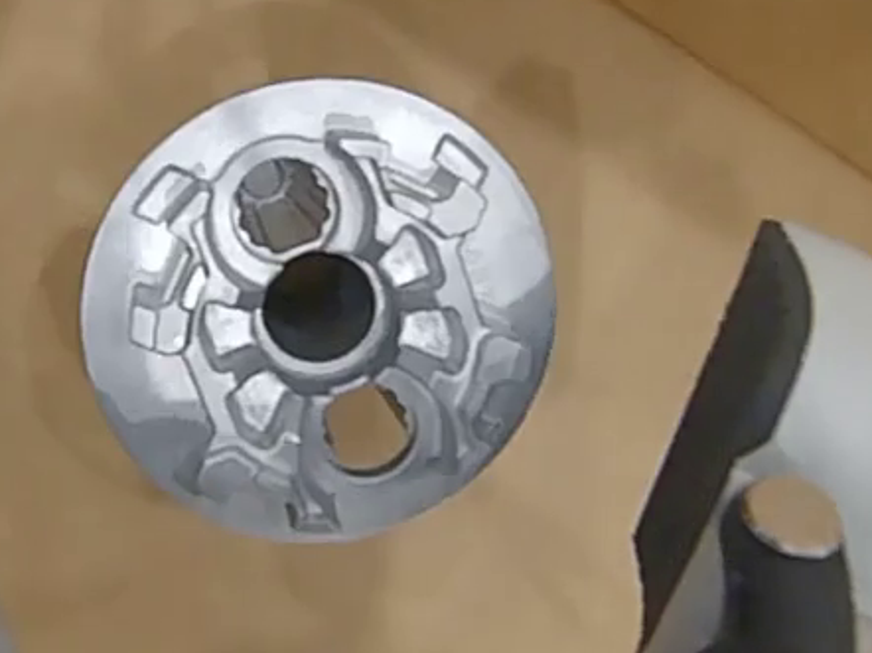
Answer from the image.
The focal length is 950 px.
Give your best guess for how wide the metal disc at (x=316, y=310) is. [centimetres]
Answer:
5.5 centimetres
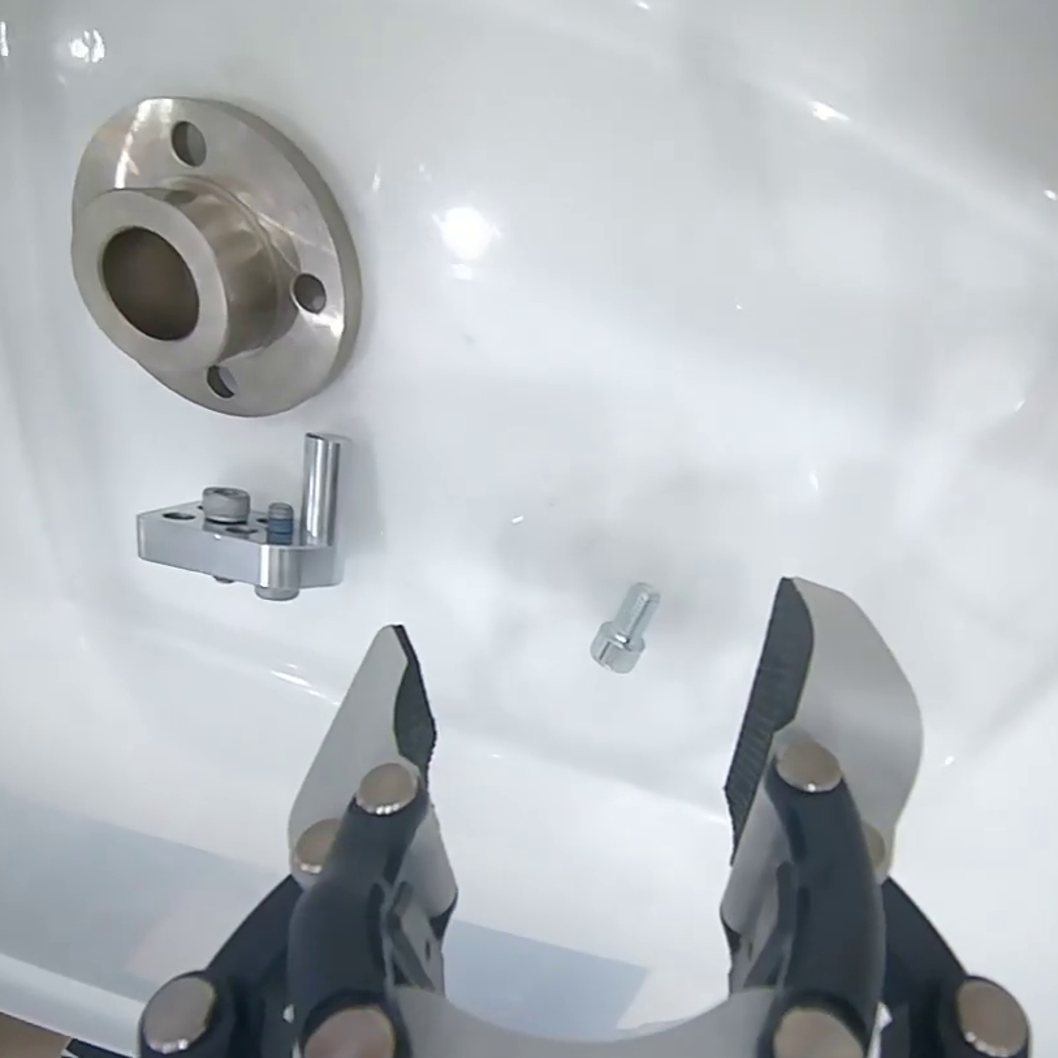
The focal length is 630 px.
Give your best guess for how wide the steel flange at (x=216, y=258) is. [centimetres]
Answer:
6.3 centimetres
